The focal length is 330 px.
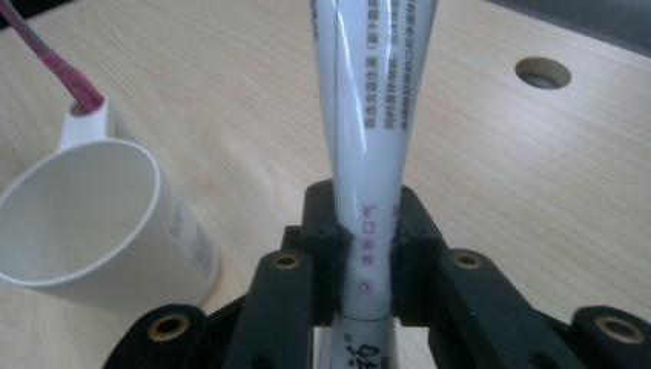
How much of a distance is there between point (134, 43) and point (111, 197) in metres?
0.281

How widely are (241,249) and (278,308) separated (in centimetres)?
18.8

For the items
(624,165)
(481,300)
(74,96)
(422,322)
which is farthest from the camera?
(624,165)

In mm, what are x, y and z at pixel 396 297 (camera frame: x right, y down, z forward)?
(18, 27, 82)

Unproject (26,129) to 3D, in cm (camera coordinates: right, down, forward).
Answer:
(-28.7, -5.4, 32.0)

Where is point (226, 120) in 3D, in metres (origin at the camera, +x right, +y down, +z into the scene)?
(-0.091, -0.060, 0.310)

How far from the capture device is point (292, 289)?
6.1 cm

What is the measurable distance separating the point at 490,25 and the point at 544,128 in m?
0.157

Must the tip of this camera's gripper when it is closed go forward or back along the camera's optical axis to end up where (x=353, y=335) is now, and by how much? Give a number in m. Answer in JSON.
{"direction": "back", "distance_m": 0.029}

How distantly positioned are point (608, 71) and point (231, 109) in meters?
0.360

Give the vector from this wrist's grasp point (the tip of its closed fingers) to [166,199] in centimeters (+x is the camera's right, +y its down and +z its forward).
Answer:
(-8.4, -0.2, 4.5)

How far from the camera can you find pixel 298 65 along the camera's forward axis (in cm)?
34.8

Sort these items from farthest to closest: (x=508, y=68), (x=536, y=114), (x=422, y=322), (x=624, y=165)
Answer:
(x=508, y=68) → (x=536, y=114) → (x=624, y=165) → (x=422, y=322)

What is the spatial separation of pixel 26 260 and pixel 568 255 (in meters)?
0.305

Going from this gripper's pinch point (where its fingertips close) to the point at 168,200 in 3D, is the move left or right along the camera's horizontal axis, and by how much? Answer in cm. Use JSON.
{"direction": "left", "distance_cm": 8.3}

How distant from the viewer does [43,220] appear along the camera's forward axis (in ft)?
0.543

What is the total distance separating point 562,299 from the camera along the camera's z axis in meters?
0.203

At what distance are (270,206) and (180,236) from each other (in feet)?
0.295

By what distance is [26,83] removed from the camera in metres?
0.359

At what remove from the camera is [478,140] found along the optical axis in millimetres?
276

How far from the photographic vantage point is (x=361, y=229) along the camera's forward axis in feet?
0.261

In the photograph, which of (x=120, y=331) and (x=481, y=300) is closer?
(x=481, y=300)

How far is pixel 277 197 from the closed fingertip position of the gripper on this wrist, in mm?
153

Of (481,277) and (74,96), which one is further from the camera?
(74,96)

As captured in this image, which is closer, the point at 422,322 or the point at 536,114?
the point at 422,322

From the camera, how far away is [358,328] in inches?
3.24

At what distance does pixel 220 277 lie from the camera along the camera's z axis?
226 mm
